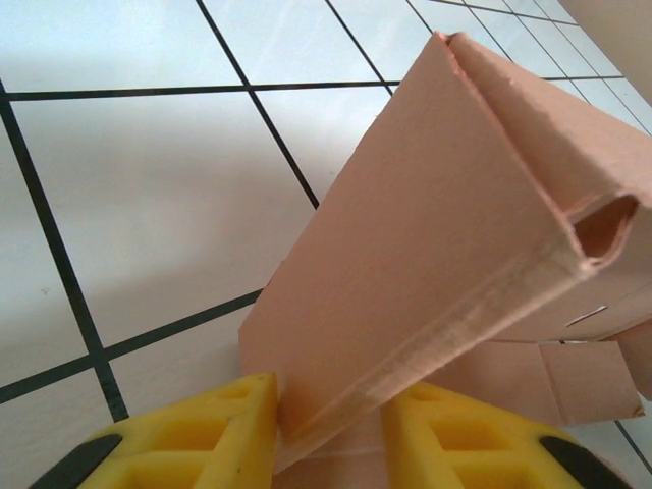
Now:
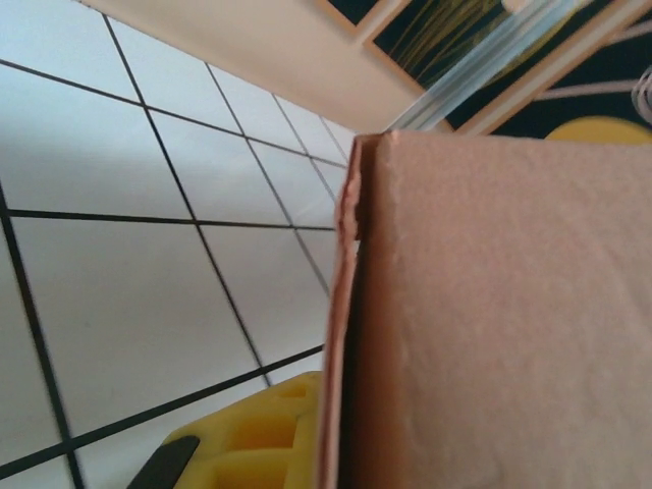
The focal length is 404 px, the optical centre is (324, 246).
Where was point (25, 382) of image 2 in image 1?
[307, 214]
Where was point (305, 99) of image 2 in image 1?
out of view
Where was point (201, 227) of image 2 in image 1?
[390, 87]
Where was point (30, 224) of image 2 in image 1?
[268, 96]
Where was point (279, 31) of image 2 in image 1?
out of view
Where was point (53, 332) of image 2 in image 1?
[312, 179]
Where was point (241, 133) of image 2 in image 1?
out of view
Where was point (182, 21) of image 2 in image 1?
out of view
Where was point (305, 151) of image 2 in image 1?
[461, 0]
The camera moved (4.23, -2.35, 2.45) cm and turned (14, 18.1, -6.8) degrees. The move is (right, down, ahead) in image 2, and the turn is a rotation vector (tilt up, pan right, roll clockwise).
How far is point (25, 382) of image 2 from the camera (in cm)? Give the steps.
Same point in image 1: (307, 214)
Lens distortion: small
Corrected for the turn = (307, 214) rotated by (-14, -18.1, 6.8) degrees = (170, 305)
Disparity in x = 170 - 25 = 145 px
Pixels from centre = 170 - 324 = -154 px
Depth = (focal length × move right - pixels from centre × move ahead) / disparity = (404 × 4.23 - (-154) × 2.45) / 145 = (1708.92 - (-377.3)) / 145 = 2086.22 / 145 = 14.4 cm
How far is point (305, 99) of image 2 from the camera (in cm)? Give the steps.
Same point in image 1: out of view, so can't triangulate
Estimated depth ≈ 54.5 cm
